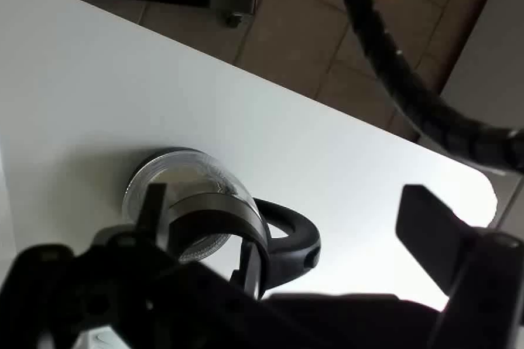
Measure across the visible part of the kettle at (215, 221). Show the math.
Physical size: about 23.6 cm
Edges: (136, 170), (299, 275)
Size in the image = sqrt((299 - 136)^2 + (275 - 170)^2) = 194 px
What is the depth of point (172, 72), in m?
0.567
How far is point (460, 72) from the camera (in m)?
1.592
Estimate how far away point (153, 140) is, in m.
0.585
